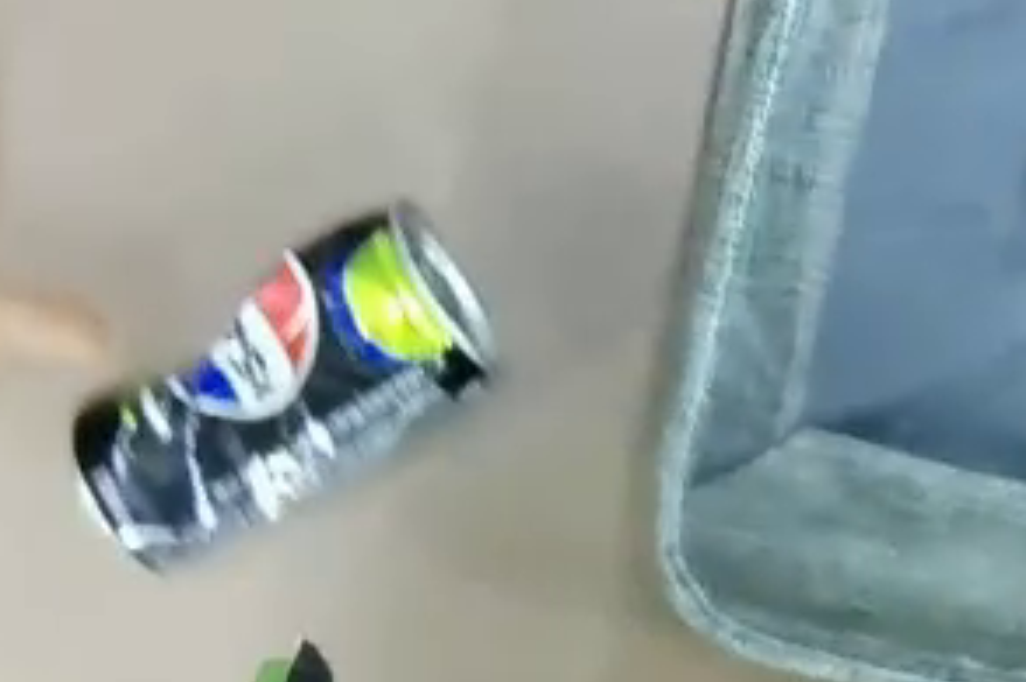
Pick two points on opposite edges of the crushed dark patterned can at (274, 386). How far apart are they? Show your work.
Physical size ≈ 4.6 cm
Edge pixels: (231, 324), (337, 477)
Apparent size = √((337 − 231)² + (477 − 324)²) = 186 px
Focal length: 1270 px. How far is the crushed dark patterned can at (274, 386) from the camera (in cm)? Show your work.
Depth = focal length × physical size / apparent size = 1270 × 4.6 / 186 = 31.4 cm
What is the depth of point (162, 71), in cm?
33.7
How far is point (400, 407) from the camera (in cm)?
30.5
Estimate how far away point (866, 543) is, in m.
0.341
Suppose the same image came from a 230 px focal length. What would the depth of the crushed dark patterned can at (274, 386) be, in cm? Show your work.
Depth = focal length × physical size / apparent size = 230 × 4.6 / 186 = 5.7 cm
